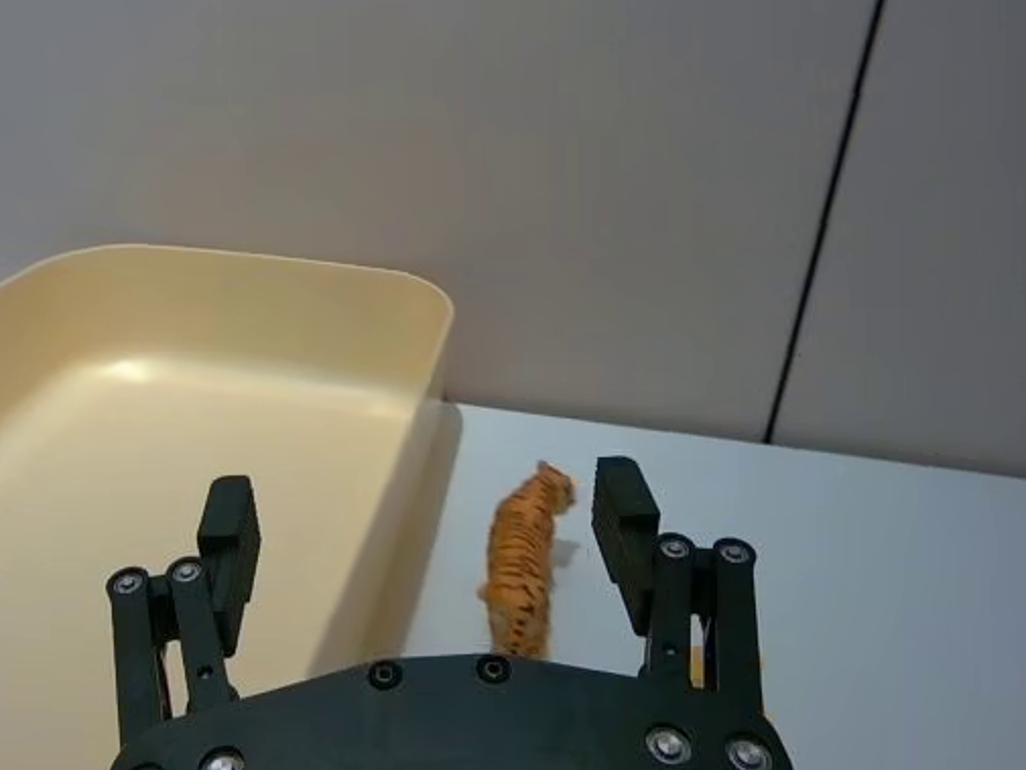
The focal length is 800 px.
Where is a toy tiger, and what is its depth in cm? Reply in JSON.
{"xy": [519, 555], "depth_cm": 29.9}
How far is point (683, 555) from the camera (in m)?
0.151
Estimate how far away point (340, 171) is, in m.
0.434
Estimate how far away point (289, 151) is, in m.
0.435
